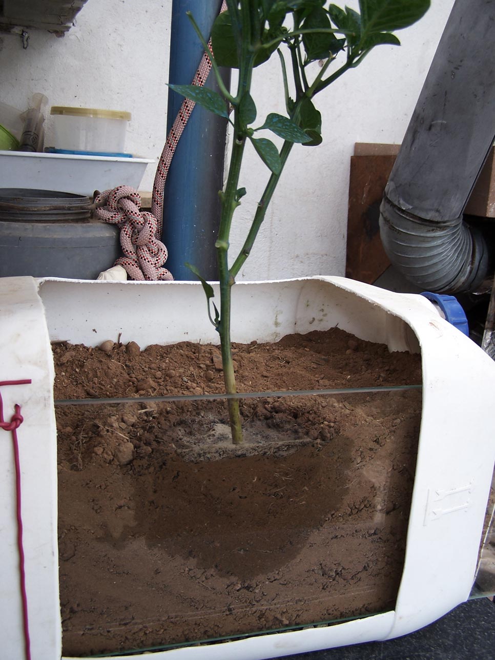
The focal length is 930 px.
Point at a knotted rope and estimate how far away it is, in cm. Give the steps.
Pixel: (134, 233)
Edge pixels: (111, 190), (158, 279)
Size in the image = √((158 - 111)² + (279 - 190)²) = 101 px
True size ≈ 12.1 cm
Distance = focal length × true size / size in the image = 930 × 12.1 / 101 = 111.4 cm
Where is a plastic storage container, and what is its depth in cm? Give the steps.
Pixel: (89, 129)
Edge pixels: (53, 126), (125, 131)
Size in the image = √((125 - 53)² + (131 - 126)²) = 72 px
True size ≈ 10.2 cm
Distance = focal length × true size / size in the image = 930 × 10.2 / 72 = 131.8 cm
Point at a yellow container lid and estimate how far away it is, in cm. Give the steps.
Pixel: (91, 112)
Edge pixels: (50, 109), (130, 116)
Size in the image = √((130 - 50)² + (116 - 109)²) = 80 px
True size ≈ 11.2 cm
Distance = focal length × true size / size in the image = 930 × 11.2 / 80 = 130.2 cm
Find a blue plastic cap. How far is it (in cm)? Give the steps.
Pixel: (450, 310)
Edge pixels: (430, 291), (469, 335)
Size in the image = √((469 - 430)² + (335 - 291)²) = 59 px
True size ≈ 5.7 cm
Distance = focal length × true size / size in the image = 930 × 5.7 / 59 = 89.8 cm
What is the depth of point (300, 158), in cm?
165.8
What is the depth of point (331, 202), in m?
1.706
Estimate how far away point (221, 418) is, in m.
0.787
